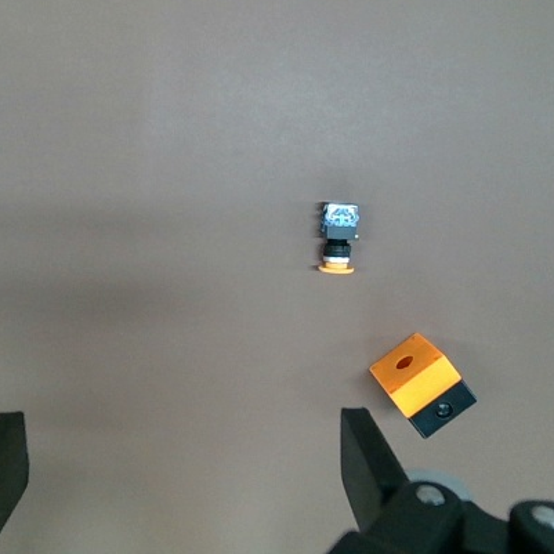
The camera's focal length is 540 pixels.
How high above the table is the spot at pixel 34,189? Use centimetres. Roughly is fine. Relative to the table, the height of the spot at pixel 34,189 is 0 centimetres.
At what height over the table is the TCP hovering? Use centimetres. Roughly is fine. The tool tip's height over the table is 44 centimetres.
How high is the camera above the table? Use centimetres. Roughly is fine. The camera is 59 centimetres above the table.
